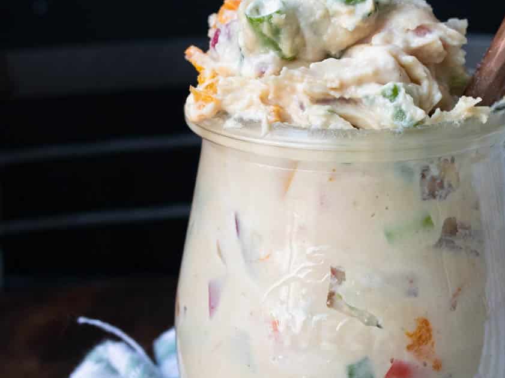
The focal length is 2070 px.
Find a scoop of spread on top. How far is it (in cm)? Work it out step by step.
Pixel: (331, 55)
Edge pixels: (188, 48), (465, 63)
Apparent span = √((465 − 188)² + (63 − 48)²) = 277 px
True span ≈ 5.8 cm
Depth = focal length × true span / apparent span = 2070 × 5.8 / 277 = 43.3 cm
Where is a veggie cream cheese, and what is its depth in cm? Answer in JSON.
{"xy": [352, 225], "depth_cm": 43.1}
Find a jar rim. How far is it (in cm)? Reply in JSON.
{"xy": [370, 138], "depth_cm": 42.4}
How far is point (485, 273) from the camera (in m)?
0.44
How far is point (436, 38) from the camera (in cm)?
43.6
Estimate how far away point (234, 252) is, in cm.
44.4
